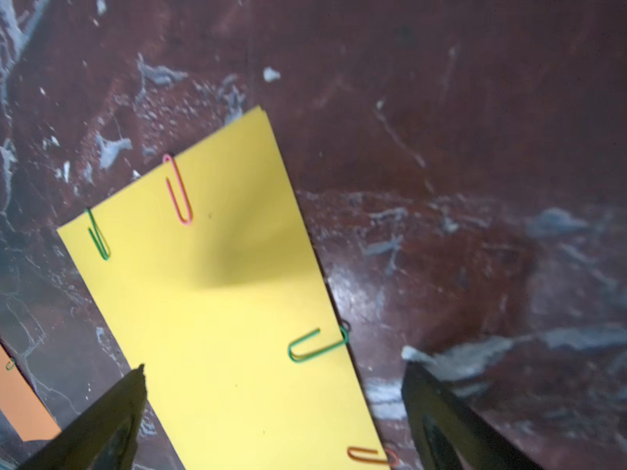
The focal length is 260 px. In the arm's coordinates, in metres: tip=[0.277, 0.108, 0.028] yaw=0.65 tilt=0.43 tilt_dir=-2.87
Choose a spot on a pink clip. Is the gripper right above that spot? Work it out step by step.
Pink clip: pixel (167, 157)
Going straight down, the gripper lands at: (295, 344)
Offset right in the picture ≈ -0.057 m
Offset up in the picture ≈ 0.071 m
Picture right, in the arm's axes = (cos(yaw), sin(yaw)) = (cos(0.65), sin(0.65)) = (0.796, 0.605)
Picture up, in the arm's axes = (-sin(yaw), cos(yaw)) = (-0.605, 0.796)
Move = offset right × picture right + offset up × picture up = -0.057 × (0.796, 0.605) + 0.071 × (-0.605, 0.796) = (-0.088, 0.022) m
New position = tip + move = (0.277, 0.108) + (-0.088, 0.022) = (0.189, 0.130) m
Length of the move = √((-0.088)² + 0.022²) = 0.091 m
Lined up (within 0.02 m)? 0.091 ≥ 0.02, so no
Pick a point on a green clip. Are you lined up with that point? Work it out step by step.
Green clip: pixel (298, 358)
Going straight down, the gripper lands at: (295, 344)
Offset right in the picture ≈ 0.002 m
Offset up in the picture ≈ -0.006 m
Picture right, in the arm's axes = (cos(yaw), sin(yaw)) = (cos(0.65), sin(0.65)) = (0.796, 0.605)
Picture up, in the arm's axes = (-sin(yaw), cos(yaw)) = (-0.605, 0.796)
Move = offset right × picture right + offset up × picture up = 0.002 × (0.796, 0.605) + (-0.006) × (-0.605, 0.796) = (0.005, -0.004) m
New position = tip + move = (0.277, 0.108) + (0.005, -0.004) = (0.282, 0.104) m
Length of the move = √(0.005² + (-0.004)²) = 0.006 m
Lined up (within 0.02 m)? 0.006 < 0.02, so yes
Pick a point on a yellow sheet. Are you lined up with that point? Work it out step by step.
Yellow sheet: pixel (209, 292)
Going straight down, the gripper lands at: (295, 344)
Offset right in the picture ≈ -0.043 m
Offset up in the picture ≈ 0.013 m
Picture right, in the arm's axes = (cos(yaw), sin(yaw)) = (cos(0.65), sin(0.65)) = (0.796, 0.605)
Picture up, in the arm's axes = (-sin(yaw), cos(yaw)) = (-0.605, 0.796)
Move = offset right × picture right + offset up × picture up = -0.043 × (0.796, 0.605) + 0.013 × (-0.605, 0.796) = (-0.042, -0.016) m
New position = tip + move = (0.277, 0.108) + (-0.042, -0.016) = (0.235, 0.092) m
Length of the move = √((-0.042)² + (-0.016)²) = 0.045 m
Lined up (within 0.02 m)? 0.045 ≥ 0.02, so no
